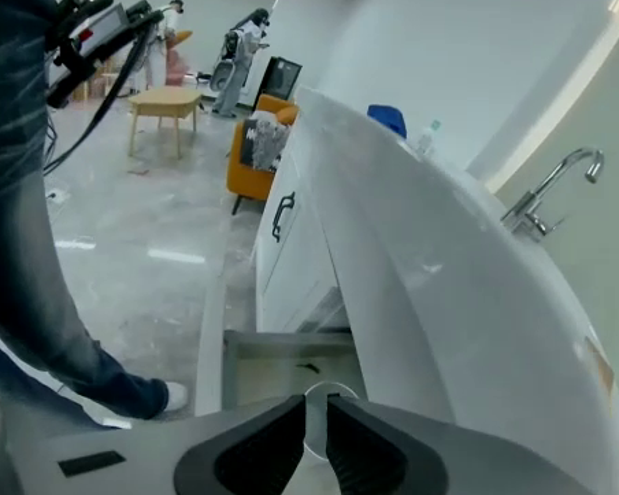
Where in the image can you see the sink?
[452,279]

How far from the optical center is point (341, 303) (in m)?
0.24

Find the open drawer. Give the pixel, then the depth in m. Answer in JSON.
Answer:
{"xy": [274, 372], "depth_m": 0.242}

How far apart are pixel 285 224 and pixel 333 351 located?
0.33 m

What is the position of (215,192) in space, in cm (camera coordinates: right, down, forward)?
(-64.2, -39.5, 137.1)

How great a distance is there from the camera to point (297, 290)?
34.7 cm

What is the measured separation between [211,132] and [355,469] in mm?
2775

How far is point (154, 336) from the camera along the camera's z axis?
619 millimetres

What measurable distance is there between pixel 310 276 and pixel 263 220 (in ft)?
1.96

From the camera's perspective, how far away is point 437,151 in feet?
2.17

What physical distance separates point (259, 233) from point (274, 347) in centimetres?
71.8

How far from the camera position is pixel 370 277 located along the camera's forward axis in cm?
17.4

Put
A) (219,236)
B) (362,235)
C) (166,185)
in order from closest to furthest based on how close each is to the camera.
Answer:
(362,235) → (219,236) → (166,185)

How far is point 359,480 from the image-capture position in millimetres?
49

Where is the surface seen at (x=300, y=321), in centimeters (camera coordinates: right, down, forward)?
(-1.4, 11.5, 30.4)

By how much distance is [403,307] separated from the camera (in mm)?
131

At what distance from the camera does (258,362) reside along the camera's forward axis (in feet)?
0.80

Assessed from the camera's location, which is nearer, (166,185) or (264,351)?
(264,351)

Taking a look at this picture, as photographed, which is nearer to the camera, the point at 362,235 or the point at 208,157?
the point at 362,235
